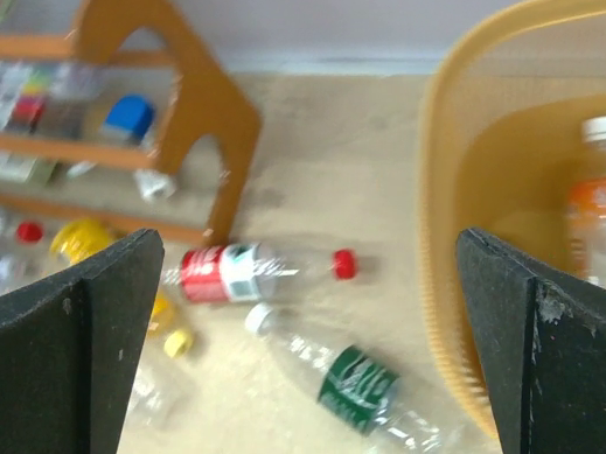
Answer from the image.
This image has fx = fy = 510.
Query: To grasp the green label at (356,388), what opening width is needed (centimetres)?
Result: 6.0
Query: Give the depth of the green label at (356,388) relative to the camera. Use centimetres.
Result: 45.8
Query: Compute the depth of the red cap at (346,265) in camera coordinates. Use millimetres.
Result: 526
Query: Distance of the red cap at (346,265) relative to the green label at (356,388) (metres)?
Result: 0.122
